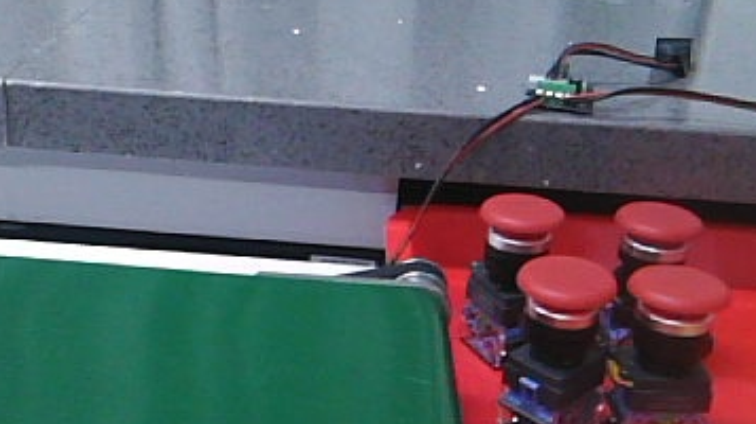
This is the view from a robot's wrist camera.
The physical width of the red button at x=560, y=283 comes out to 3.6 centimetres.
The depth of the red button at x=560, y=283 is 40.9 centimetres.
